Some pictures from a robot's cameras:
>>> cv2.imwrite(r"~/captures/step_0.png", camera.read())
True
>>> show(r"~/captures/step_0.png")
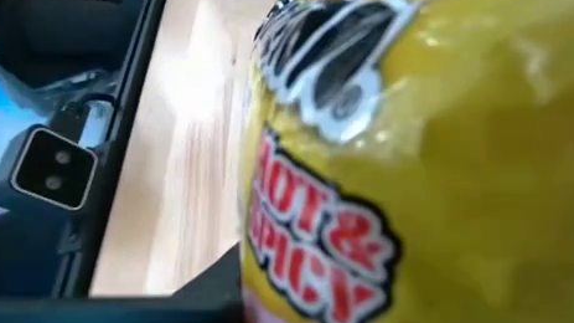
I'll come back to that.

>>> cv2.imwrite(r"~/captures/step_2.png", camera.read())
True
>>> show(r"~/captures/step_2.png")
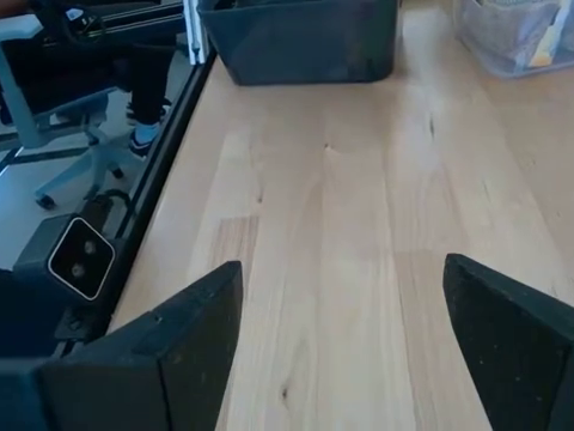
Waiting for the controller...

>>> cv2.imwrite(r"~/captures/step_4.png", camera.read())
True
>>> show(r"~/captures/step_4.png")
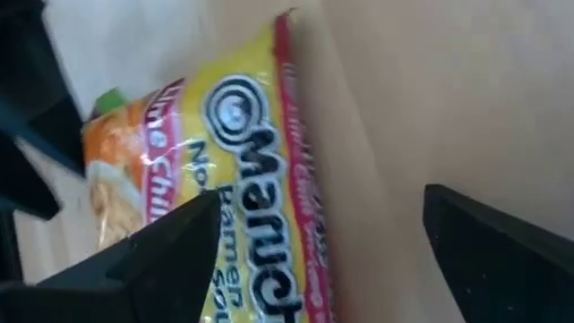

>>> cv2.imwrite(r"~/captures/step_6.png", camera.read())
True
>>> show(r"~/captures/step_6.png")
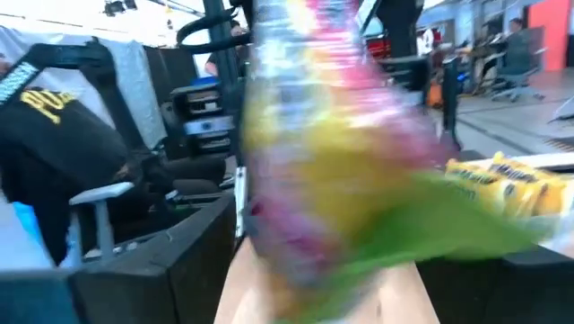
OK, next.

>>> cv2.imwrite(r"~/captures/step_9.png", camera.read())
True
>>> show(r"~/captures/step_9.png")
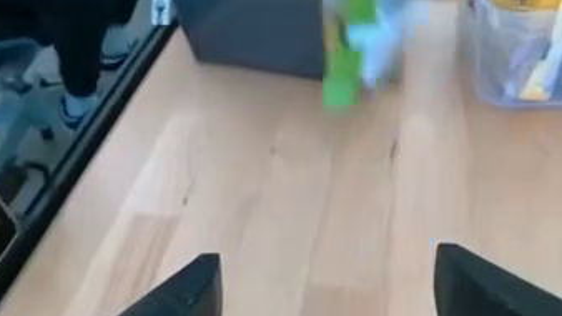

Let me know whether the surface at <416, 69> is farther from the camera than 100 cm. No
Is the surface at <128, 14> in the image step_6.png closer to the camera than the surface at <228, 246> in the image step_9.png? No
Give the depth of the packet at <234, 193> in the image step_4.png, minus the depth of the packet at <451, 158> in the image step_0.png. 6.7 cm
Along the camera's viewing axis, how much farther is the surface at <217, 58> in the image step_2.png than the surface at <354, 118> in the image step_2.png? 14.0 cm
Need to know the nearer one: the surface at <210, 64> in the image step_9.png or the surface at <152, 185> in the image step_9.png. The surface at <152, 185> in the image step_9.png
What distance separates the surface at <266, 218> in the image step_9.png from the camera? 35.0 cm
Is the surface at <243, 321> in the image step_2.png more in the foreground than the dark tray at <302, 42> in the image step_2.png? Yes
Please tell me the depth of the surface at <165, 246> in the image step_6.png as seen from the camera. 7.0 cm
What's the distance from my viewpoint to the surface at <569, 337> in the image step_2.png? 6.1 cm
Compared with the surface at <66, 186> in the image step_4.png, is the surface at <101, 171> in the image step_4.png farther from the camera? No
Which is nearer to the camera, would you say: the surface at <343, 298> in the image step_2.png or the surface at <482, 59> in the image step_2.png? The surface at <343, 298> in the image step_2.png
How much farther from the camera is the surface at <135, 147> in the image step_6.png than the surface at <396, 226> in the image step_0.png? 66.5 cm
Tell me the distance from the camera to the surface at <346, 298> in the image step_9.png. 29.9 cm
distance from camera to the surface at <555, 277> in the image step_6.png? 5.4 cm
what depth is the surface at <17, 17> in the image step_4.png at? 14.1 cm
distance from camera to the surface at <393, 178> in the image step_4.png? 10.5 cm
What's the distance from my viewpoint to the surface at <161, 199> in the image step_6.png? 70.8 cm
